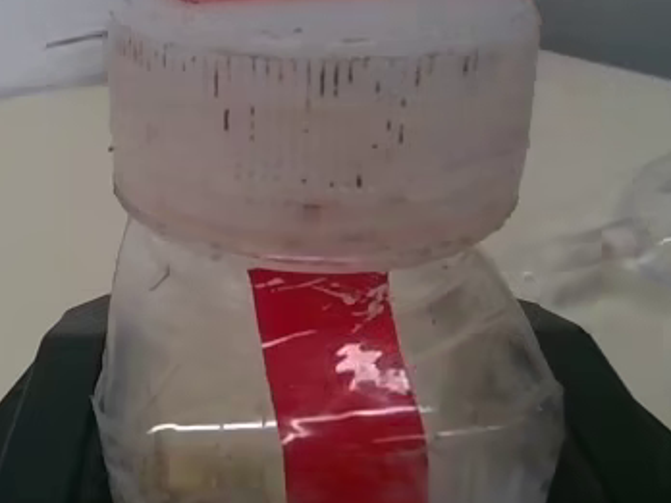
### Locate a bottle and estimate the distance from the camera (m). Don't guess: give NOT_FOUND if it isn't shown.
(319, 415), 0.06 m

